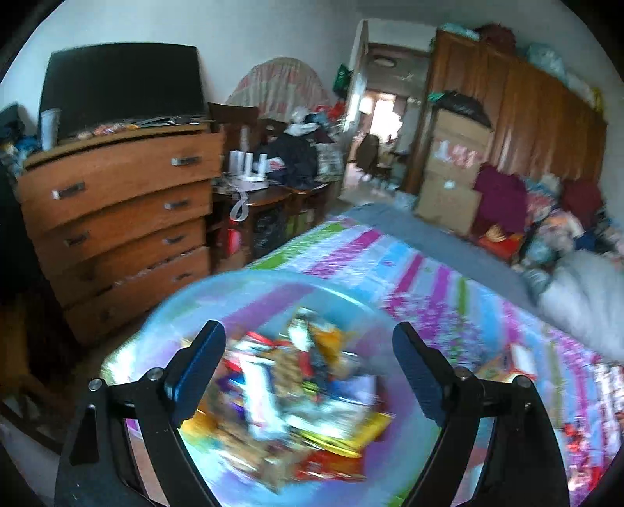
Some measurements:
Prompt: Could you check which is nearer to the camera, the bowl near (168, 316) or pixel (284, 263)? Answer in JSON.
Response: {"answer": "bowl near (168, 316)"}

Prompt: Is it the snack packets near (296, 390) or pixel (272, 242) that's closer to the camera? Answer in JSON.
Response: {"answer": "snack packets near (296, 390)"}

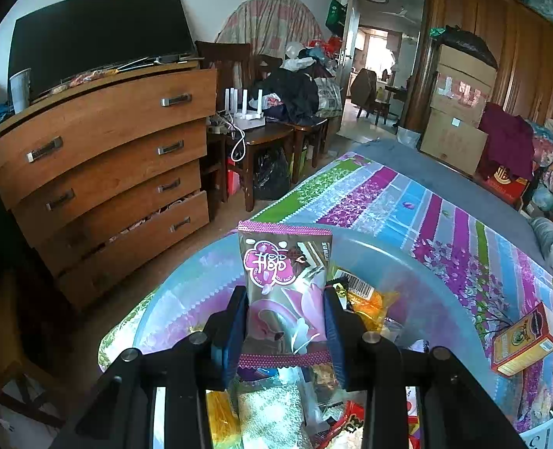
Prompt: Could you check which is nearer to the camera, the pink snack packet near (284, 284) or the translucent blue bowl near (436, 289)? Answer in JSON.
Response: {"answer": "pink snack packet"}

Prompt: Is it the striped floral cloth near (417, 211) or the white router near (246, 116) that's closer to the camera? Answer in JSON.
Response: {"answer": "striped floral cloth"}

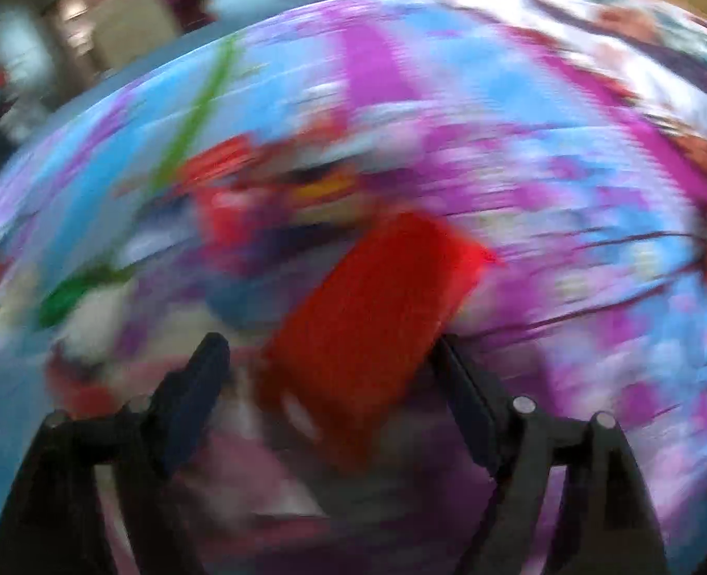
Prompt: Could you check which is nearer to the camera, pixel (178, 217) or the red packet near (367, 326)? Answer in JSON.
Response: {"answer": "red packet near (367, 326)"}

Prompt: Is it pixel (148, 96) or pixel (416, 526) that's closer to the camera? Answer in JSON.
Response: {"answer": "pixel (416, 526)"}

